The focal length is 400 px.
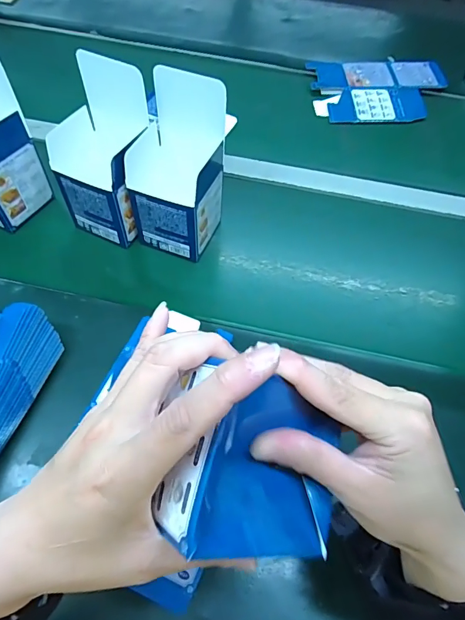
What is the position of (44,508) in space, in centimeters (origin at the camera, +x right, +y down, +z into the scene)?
(-7.8, 8.3, 16.5)

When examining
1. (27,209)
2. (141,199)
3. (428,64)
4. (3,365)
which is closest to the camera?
(3,365)

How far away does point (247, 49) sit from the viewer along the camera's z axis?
0.726 m

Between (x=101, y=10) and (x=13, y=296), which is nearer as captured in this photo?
(x=13, y=296)

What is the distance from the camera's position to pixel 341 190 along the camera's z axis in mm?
562

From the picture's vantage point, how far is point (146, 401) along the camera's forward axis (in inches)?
6.76

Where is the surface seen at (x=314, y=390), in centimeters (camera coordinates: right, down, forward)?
(3.8, 3.8, 18.5)

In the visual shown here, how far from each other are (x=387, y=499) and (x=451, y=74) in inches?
31.22

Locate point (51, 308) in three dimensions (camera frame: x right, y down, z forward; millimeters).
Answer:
(-202, -2, 443)

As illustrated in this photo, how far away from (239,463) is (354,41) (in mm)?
842

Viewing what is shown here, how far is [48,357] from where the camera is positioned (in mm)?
399

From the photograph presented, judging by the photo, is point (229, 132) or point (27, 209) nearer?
point (27, 209)

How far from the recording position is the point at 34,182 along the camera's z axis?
0.498 metres

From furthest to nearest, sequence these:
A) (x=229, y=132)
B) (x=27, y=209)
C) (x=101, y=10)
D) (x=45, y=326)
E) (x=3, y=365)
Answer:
(x=101, y=10)
(x=229, y=132)
(x=27, y=209)
(x=45, y=326)
(x=3, y=365)

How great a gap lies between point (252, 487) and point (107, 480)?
73mm

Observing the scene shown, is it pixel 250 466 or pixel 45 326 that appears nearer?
pixel 250 466

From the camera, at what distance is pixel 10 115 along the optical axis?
430mm

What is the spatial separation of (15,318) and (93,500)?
0.909 feet

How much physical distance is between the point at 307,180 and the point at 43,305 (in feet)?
1.278

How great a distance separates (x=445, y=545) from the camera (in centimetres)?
19.4

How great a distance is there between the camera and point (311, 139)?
0.607 m

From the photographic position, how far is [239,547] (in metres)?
0.173

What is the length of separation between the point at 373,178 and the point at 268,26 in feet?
1.410
